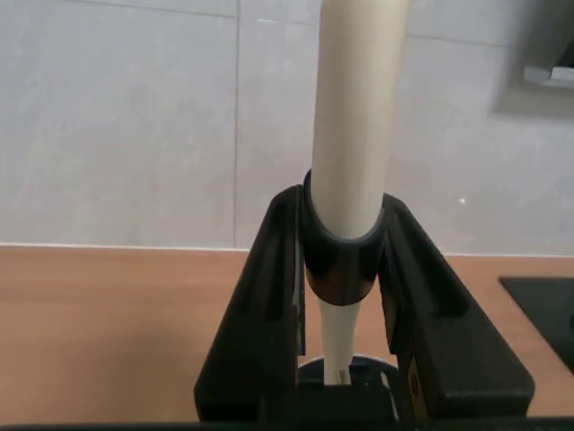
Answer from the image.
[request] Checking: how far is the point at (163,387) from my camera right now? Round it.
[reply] around 48 centimeters
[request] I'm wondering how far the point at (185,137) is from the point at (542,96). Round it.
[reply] around 62 centimeters
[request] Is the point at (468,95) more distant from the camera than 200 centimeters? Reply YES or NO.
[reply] NO
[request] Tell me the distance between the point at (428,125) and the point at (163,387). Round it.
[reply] around 57 centimeters
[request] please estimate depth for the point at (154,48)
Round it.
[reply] around 59 centimeters
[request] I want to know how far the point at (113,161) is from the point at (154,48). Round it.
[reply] around 20 centimeters
